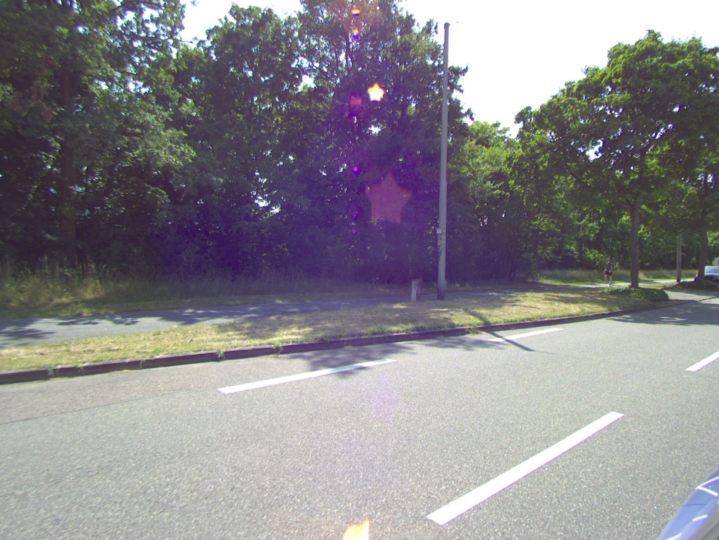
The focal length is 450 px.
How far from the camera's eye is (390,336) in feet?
30.2

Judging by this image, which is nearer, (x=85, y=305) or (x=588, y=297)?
(x=85, y=305)

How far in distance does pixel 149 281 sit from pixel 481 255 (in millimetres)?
20628

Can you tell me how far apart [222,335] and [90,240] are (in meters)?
11.0

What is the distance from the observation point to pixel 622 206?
75.6 ft

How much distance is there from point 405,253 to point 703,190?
70.8 feet

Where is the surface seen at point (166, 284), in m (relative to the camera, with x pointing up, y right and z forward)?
(-0.48, -6.58, 15.18)

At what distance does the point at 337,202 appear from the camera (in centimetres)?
2050

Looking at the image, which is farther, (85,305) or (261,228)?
(261,228)

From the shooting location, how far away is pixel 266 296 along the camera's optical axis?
49.5 ft

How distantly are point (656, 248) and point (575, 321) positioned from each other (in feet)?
204

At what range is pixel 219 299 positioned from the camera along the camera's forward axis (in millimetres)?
13892

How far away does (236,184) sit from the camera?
63.1ft

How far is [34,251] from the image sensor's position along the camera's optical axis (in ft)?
52.9

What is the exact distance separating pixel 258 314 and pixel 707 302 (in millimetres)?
19850

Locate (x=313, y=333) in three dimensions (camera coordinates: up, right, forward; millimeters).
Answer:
(-1171, -893, 8614)

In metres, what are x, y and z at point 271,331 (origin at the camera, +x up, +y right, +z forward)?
(-1.18, -1.76, 8.91)

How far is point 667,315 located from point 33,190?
20.6 metres

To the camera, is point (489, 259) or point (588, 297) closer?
point (588, 297)

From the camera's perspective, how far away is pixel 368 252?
21671 millimetres

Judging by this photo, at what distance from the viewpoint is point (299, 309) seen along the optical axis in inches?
489

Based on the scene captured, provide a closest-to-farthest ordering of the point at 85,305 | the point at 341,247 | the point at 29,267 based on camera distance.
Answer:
the point at 85,305 → the point at 29,267 → the point at 341,247

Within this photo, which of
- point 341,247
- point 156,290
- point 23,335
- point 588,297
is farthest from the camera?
point 341,247
